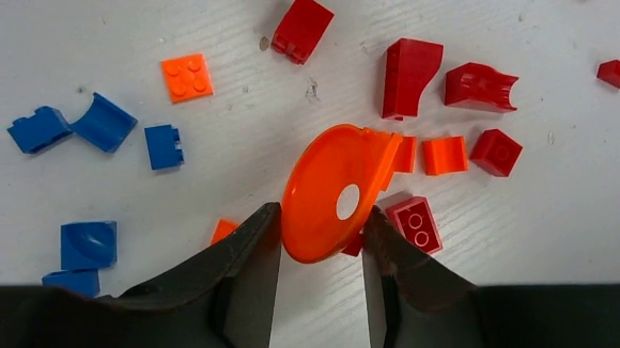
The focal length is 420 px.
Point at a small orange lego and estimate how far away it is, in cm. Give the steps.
Pixel: (186, 74)
Endpoints: (166, 83), (208, 72)
Span in the image = sqrt((208 - 166)**2 + (83 - 72)**2) = 43 px
Actual span ~ 1.6 cm
Distance = focal length * actual span / span in the image = 420 * 1.6 / 43 = 15.6 cm
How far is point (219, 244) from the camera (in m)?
0.104
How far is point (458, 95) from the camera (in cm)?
18.1
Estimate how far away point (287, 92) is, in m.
0.173
